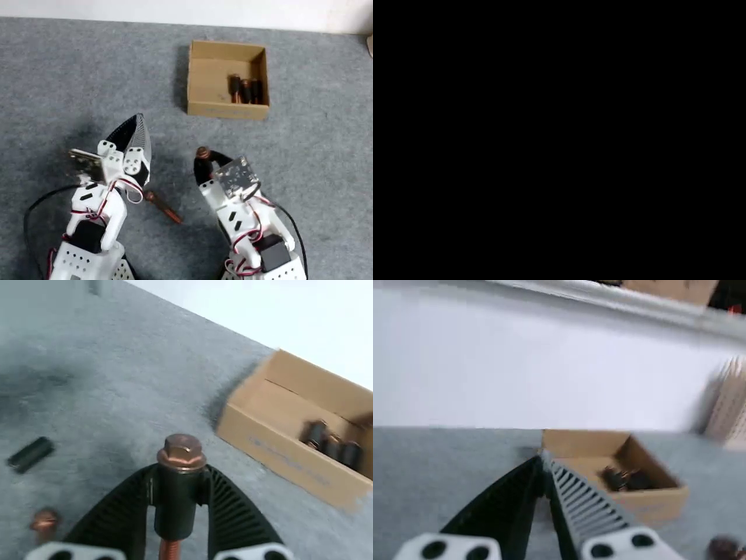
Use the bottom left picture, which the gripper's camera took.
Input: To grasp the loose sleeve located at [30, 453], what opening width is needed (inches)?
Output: 0.7
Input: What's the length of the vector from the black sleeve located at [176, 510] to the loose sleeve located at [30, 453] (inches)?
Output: 6.7
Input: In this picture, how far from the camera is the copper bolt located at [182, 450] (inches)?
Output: 4.5
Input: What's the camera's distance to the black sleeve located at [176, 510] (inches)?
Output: 4.7
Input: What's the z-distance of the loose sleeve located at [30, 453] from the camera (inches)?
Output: 8.9
